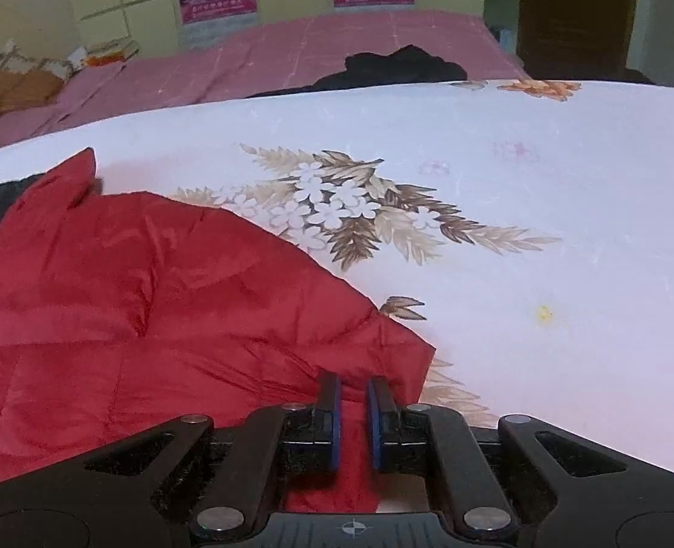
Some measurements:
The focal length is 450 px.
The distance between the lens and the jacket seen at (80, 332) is 174 millimeters.
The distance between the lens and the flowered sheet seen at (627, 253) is 204 millimeters.
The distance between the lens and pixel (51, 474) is 64 millimeters.
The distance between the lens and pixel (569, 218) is 226 millimeters.
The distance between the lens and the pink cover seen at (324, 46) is 1275 millimeters.
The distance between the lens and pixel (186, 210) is 235 millimeters.
